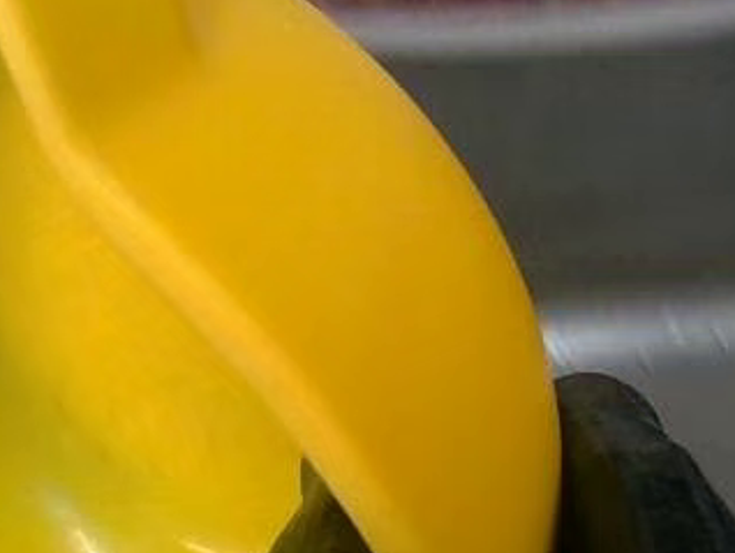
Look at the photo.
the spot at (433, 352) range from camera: 6 centimeters
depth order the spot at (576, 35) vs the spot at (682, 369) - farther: the spot at (682, 369)
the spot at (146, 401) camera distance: 14 centimeters
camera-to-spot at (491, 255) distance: 7 centimeters
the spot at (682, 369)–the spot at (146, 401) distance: 27 centimeters
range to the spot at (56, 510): 14 centimeters
